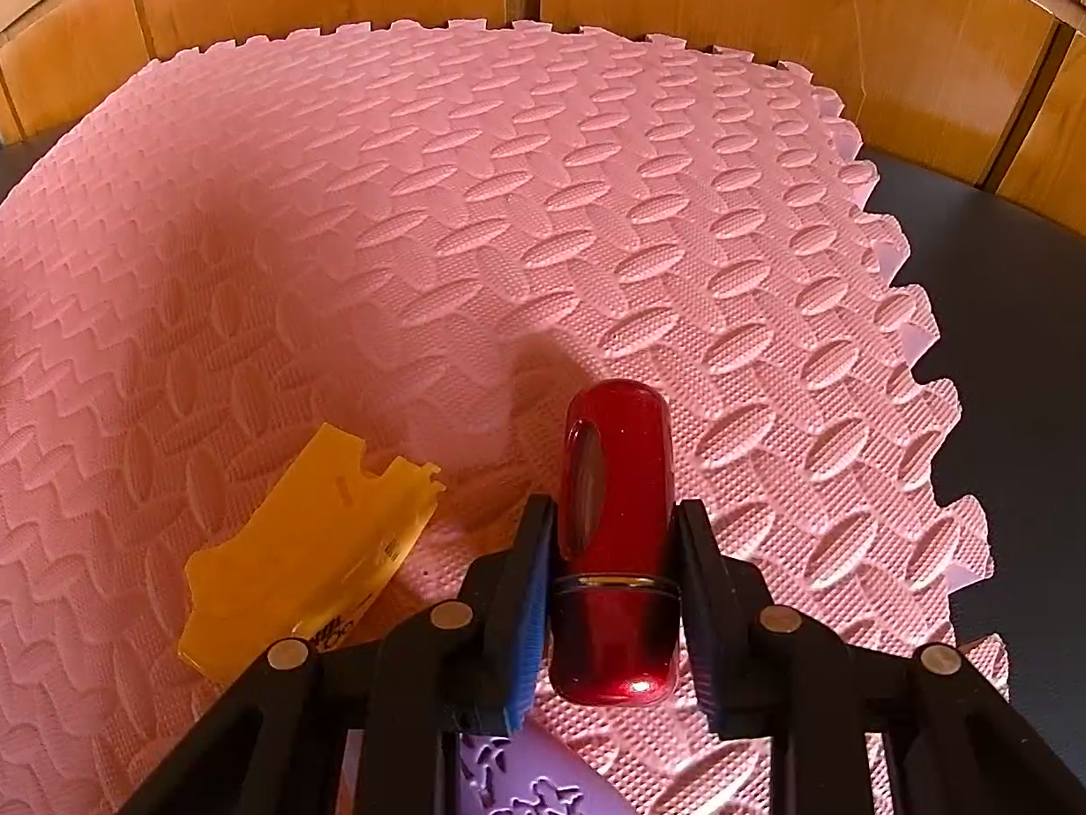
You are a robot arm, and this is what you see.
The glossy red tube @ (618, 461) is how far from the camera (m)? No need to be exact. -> The distance between the lens and the glossy red tube @ (618, 461) is 0.11 m.
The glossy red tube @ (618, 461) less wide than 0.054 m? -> Yep
